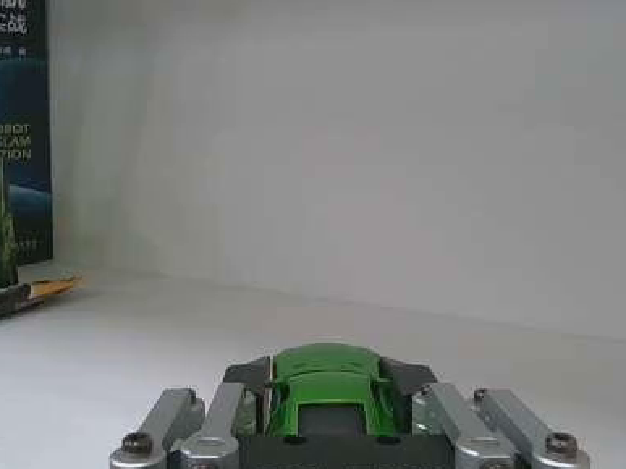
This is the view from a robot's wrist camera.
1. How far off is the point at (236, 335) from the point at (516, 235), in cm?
About 14.0 centimeters.
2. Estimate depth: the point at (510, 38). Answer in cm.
Around 28.5 centimeters.
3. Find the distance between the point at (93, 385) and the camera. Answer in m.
Its depth is about 0.248 meters.
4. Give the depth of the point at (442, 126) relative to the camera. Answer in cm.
Estimated at 30.9 centimeters.
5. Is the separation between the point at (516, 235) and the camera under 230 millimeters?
Nope
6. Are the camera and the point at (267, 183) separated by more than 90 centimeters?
Nope
